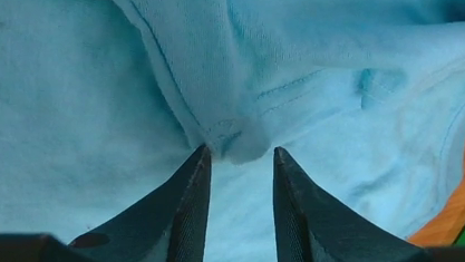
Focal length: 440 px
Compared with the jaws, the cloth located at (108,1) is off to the left.
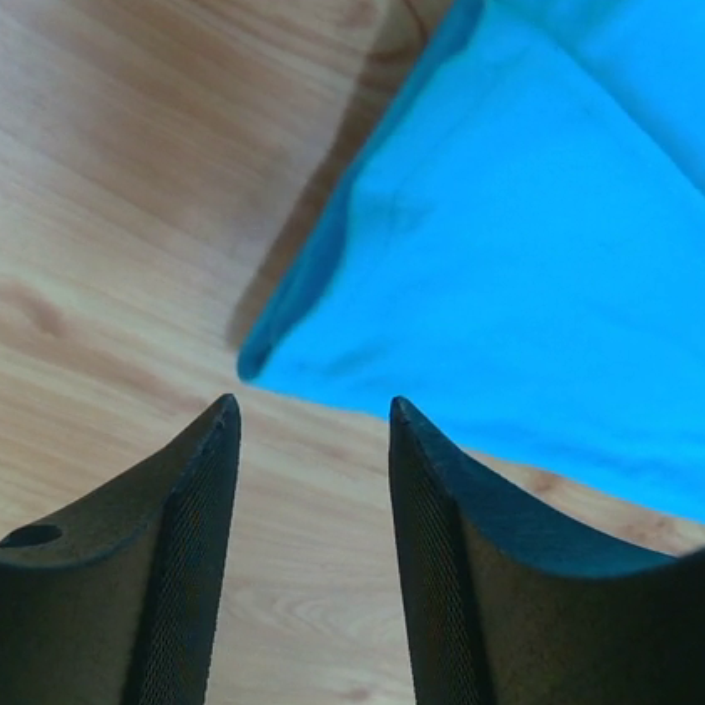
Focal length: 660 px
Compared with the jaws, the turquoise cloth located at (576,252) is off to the right.
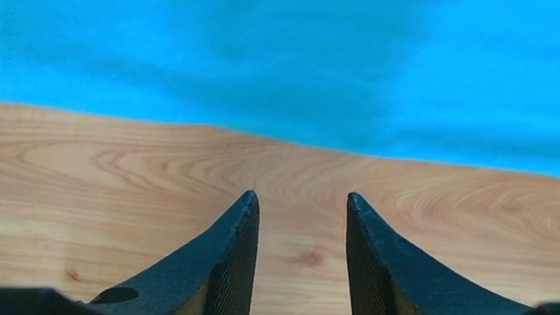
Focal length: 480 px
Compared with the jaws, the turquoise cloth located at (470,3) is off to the right.
